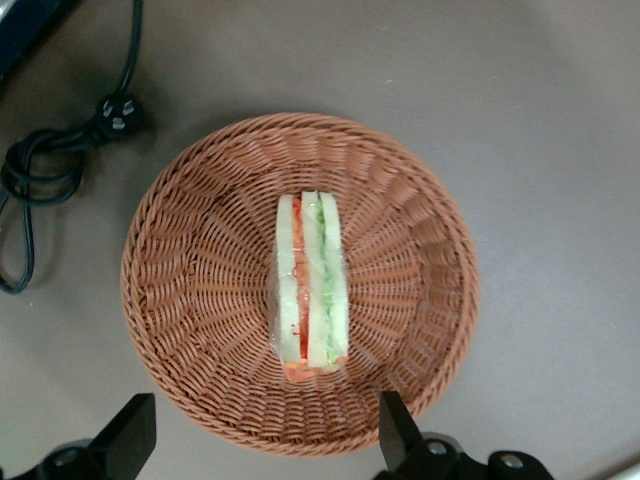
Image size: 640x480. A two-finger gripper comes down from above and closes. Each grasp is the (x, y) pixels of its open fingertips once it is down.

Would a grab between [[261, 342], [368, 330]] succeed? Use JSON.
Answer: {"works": true}

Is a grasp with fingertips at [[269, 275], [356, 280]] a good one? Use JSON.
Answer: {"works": true}

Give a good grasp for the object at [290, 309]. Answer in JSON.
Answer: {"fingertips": [[267, 290], [361, 284]]}

